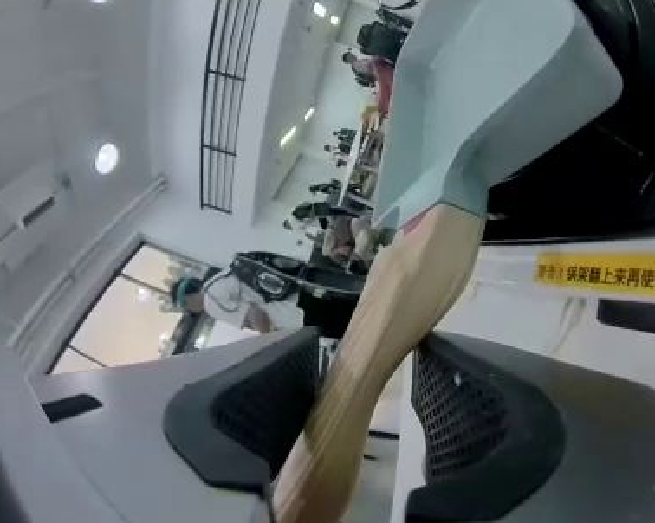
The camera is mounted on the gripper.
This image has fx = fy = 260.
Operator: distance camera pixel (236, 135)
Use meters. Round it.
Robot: roughly 4.12 meters
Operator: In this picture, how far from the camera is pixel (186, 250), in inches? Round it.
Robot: roughly 184 inches
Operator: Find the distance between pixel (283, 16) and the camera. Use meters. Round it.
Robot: roughly 2.65 meters
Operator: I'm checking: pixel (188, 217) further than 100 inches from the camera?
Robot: yes
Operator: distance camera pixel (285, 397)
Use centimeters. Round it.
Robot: roughly 9 centimeters
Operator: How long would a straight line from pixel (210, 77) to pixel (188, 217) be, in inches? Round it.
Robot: roughly 107 inches
